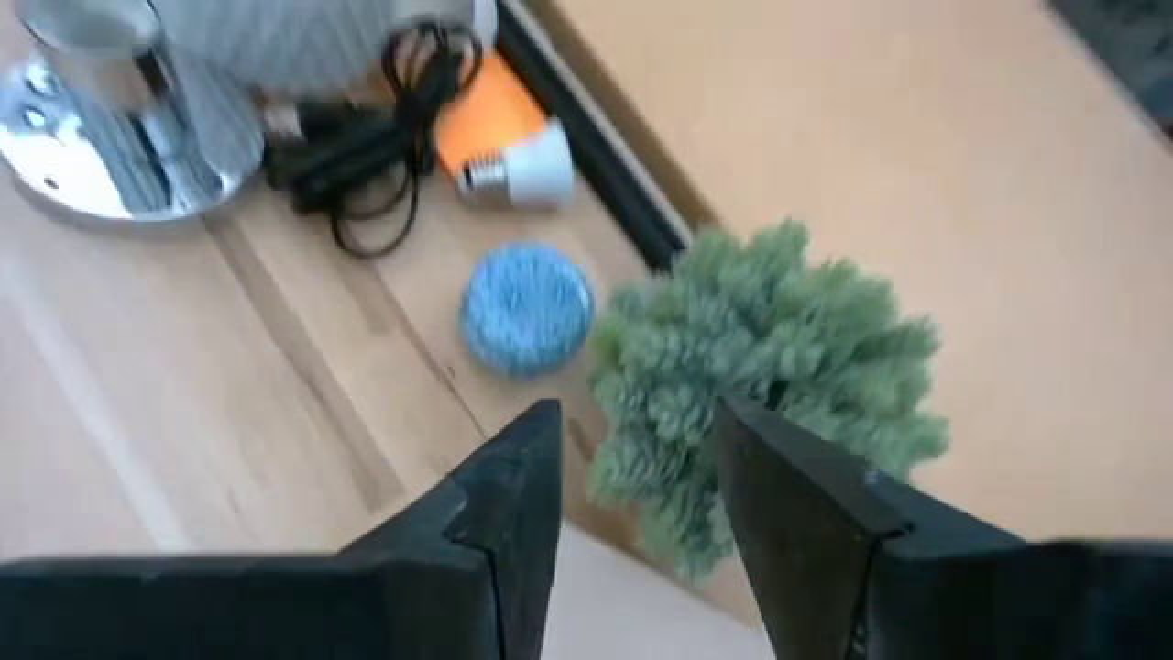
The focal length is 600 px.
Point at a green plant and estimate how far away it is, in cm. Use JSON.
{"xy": [743, 323], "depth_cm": 21.3}
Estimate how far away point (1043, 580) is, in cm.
3.8
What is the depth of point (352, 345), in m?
0.280
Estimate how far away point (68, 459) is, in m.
0.224
